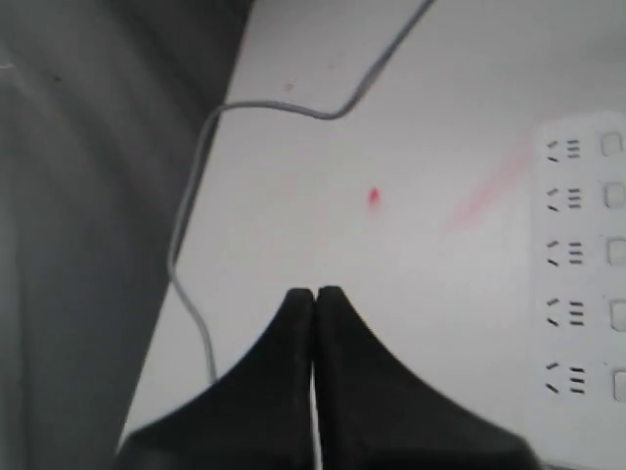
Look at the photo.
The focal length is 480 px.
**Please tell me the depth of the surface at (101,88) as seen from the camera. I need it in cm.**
75.9 cm

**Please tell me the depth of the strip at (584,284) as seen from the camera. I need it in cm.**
32.2 cm

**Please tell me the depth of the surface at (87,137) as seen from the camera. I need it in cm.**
75.1 cm

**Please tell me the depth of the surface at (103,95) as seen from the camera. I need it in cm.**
76.3 cm

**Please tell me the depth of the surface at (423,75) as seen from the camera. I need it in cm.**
53.4 cm

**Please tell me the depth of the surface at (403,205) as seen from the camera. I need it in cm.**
47.1 cm

